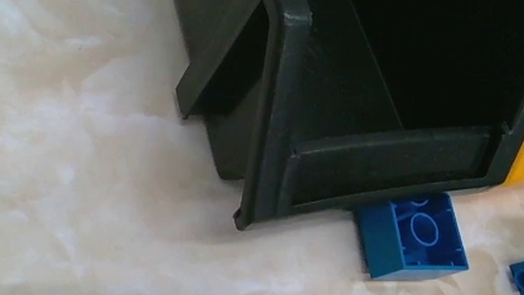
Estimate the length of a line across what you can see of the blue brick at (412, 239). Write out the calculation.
Physical size ≈ 3.7 cm
Opposite edges: (364, 249), (458, 230)
Apparent size = √((458 − 364)² + (249 − 230)²) = 96 px
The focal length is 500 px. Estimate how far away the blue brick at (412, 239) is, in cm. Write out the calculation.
Depth = focal length × physical size ÷ apparent size = 500 × 3.7 ÷ 96 = 19.3 cm
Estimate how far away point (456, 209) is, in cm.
22.9
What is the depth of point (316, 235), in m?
0.20
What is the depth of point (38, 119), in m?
0.17
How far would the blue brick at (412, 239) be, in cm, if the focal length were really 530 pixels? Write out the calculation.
Depth = focal length × physical size ÷ apparent size = 530 × 3.7 ÷ 96 = 20.4 cm
